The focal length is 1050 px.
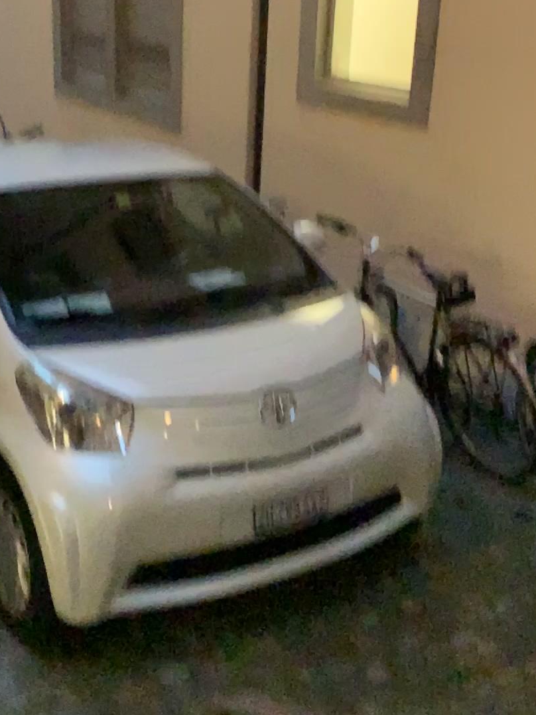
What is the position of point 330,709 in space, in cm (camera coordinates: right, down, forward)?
(19, 106, 330)

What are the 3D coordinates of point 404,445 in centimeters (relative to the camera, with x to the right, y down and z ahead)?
(51, 33, 403)

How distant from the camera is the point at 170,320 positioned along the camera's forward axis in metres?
3.87

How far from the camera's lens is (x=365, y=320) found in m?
4.22

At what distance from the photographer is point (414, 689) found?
3424mm

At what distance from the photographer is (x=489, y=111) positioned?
496 cm

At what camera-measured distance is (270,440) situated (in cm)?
357

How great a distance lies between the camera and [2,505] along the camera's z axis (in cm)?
361

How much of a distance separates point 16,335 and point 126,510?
2.52 feet

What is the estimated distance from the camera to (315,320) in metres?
3.97

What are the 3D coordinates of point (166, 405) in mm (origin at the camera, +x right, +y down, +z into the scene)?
(-332, 156, 3443)

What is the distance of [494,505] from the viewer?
4.63 meters

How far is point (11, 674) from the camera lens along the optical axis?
11.3 ft
